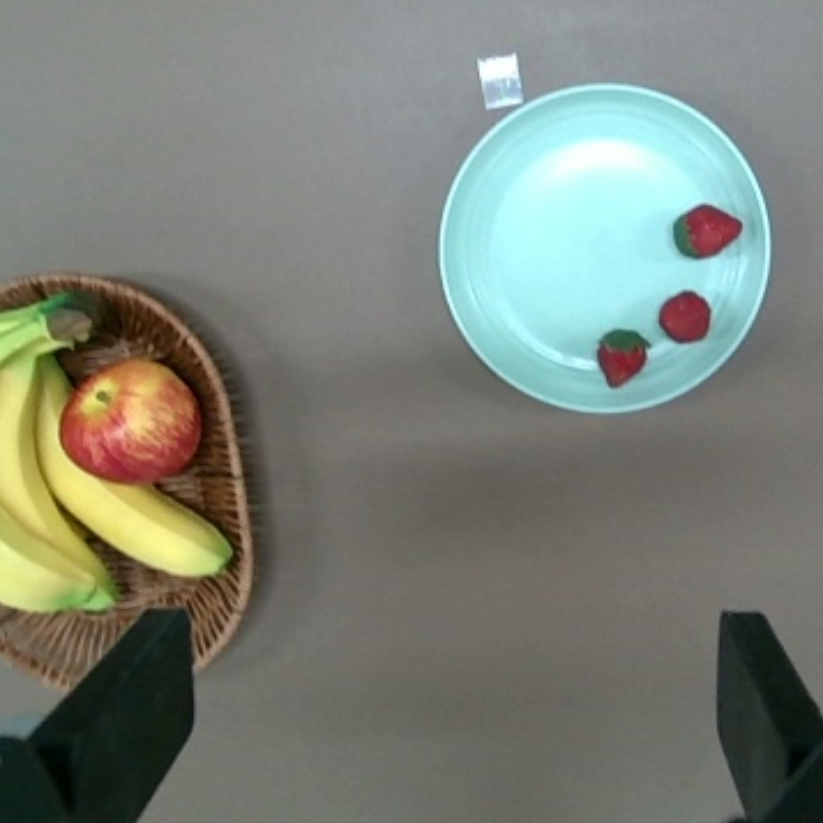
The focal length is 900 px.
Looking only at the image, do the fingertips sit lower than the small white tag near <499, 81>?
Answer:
Yes.
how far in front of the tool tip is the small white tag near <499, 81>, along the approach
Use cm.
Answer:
That'd be 40.2cm.
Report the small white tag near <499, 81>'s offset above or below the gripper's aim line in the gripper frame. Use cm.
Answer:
Move the gripper 15.8cm up.
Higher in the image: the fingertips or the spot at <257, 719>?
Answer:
In the image, the fingertips appear higher than the spot at <257, 719>.
